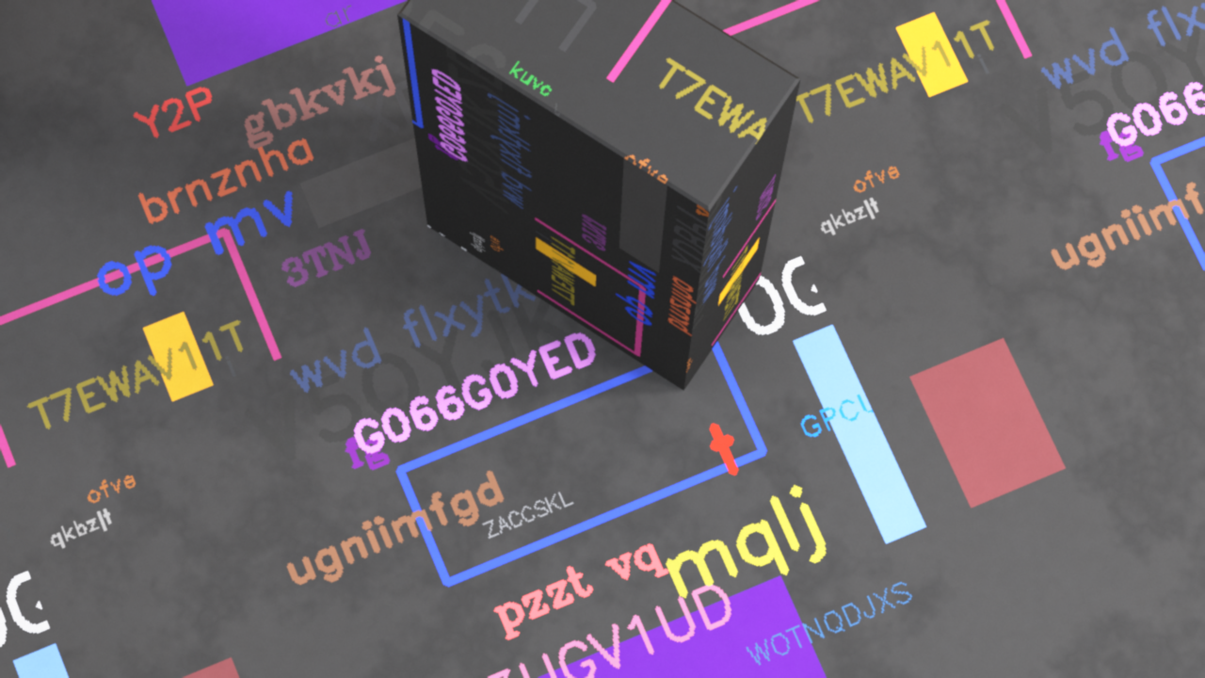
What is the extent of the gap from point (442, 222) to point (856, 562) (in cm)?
15.4

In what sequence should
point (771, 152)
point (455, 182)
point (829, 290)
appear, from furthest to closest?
point (829, 290) > point (455, 182) > point (771, 152)

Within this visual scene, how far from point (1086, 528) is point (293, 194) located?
251 mm

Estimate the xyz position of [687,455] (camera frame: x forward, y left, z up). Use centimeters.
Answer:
(88.9, -2.5, -3.4)

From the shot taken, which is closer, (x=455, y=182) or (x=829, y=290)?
(x=455, y=182)

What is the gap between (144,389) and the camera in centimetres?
89.2

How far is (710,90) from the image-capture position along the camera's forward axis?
74.1cm

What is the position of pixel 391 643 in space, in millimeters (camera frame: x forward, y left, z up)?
(873, 60, -86)

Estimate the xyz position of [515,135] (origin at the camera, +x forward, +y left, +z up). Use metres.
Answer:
(0.774, 0.022, 0.051)

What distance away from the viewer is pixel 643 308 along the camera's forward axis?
2.763 ft

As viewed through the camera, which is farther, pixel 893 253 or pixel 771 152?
pixel 893 253

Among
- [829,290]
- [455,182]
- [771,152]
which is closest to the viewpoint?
[771,152]

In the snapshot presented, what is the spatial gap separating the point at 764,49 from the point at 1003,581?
0.175 m

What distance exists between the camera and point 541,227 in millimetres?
833

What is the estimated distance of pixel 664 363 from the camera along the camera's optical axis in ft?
2.885

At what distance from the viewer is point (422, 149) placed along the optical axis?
32.96 inches

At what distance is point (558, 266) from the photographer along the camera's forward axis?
0.858 meters

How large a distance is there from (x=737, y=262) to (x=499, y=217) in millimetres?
68

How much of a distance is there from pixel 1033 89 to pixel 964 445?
11.2 centimetres

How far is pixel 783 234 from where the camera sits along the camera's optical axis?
907 millimetres

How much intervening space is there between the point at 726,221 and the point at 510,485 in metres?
0.148

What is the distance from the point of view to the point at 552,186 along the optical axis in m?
0.794

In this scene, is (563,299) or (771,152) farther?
(563,299)
